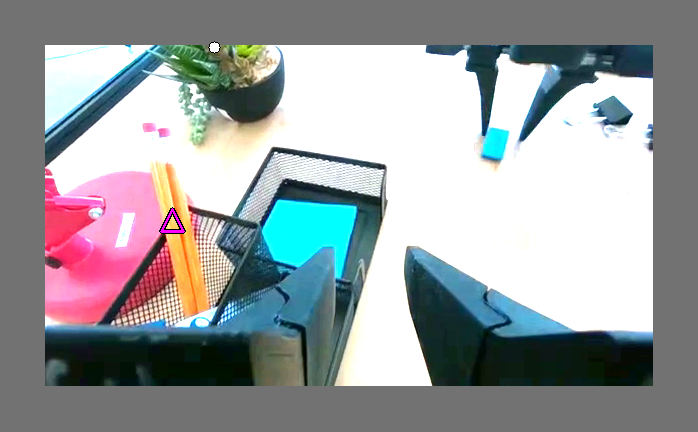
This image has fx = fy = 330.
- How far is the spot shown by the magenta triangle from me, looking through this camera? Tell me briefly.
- The spot shown by the magenta triangle sits about 7.1 in away.
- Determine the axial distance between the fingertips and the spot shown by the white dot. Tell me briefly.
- 9.5 in or so.
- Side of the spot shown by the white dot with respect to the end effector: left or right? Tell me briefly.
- Left, no doubt.
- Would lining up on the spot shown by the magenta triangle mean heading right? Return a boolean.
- false
